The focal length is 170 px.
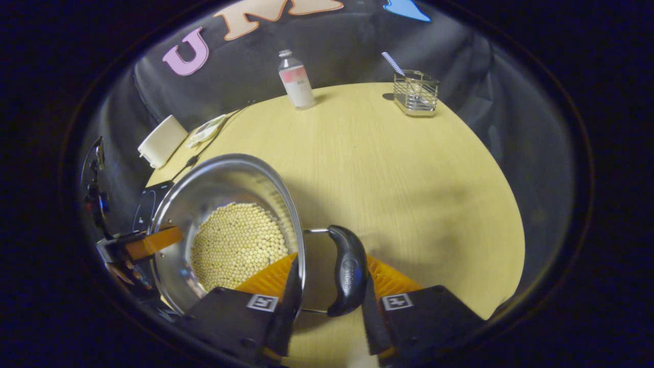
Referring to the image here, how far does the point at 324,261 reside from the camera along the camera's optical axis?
165 mm

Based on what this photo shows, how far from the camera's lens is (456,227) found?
150mm

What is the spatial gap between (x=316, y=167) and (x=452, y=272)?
0.810ft

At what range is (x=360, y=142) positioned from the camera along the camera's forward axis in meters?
0.260

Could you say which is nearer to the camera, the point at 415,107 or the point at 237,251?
the point at 237,251

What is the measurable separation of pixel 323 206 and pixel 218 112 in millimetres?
684

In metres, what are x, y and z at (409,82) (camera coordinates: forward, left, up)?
(0.218, -0.153, 0.225)

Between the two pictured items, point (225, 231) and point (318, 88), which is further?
point (318, 88)

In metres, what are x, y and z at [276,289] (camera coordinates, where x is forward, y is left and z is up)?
(0.079, 0.031, -0.070)

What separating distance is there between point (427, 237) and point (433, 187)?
7.7cm

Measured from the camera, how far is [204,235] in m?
0.198

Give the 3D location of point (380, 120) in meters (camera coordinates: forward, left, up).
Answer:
(0.288, -0.104, 0.151)

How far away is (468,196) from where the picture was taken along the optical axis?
166 millimetres

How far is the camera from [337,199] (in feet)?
0.679

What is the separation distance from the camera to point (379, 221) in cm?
18.0

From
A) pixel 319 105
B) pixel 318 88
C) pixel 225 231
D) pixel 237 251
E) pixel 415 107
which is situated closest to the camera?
pixel 237 251

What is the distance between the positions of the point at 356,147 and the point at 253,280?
0.242 m

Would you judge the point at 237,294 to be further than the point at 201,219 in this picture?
No

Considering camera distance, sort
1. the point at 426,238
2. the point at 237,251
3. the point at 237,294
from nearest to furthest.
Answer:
the point at 237,294, the point at 426,238, the point at 237,251

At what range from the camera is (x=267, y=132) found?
1.114 feet

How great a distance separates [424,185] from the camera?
0.632 feet

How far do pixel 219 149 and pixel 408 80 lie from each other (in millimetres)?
472

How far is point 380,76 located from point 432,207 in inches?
19.81
